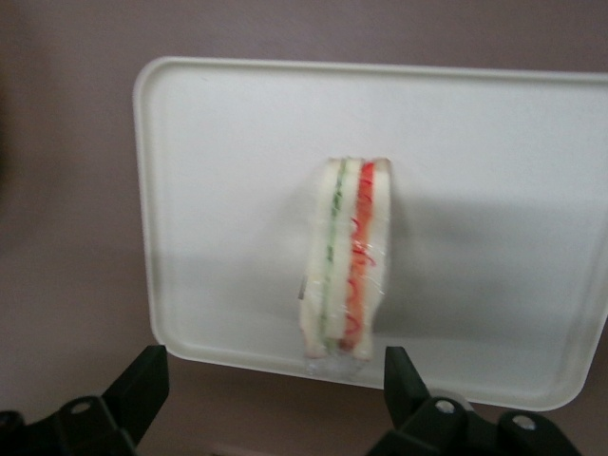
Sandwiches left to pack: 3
Which is more close to camera, point (68, 412) or point (573, 85)? Answer in a sentence.
It's point (68, 412).
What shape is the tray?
The tray is a rectangle with rounded corners.
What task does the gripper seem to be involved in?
It seems to be picking up or placing a wrapped sandwich on a tray.
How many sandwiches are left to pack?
There are 3 sandwiches left to pack.
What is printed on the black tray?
The tray is white, with no visible print.
Where along the depth axis is the tray at pixel (228, 171), counting from the camera? Tell me briefly.
Maybe 0.302 meters.
